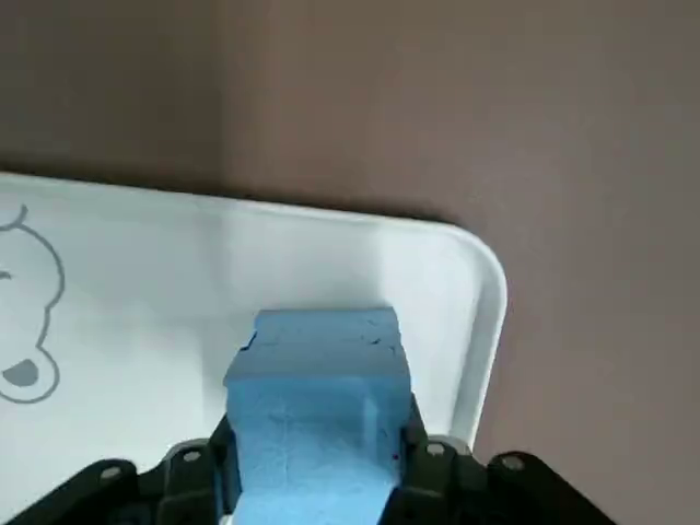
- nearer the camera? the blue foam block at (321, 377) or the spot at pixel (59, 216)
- The blue foam block at (321, 377).
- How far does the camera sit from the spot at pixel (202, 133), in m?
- 0.158 m.
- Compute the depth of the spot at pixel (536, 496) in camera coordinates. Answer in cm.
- 8.9 cm.
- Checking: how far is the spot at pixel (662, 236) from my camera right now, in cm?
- 17.6 cm.
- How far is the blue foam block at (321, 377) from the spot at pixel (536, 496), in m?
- 0.064 m.
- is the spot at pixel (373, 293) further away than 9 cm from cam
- Yes.
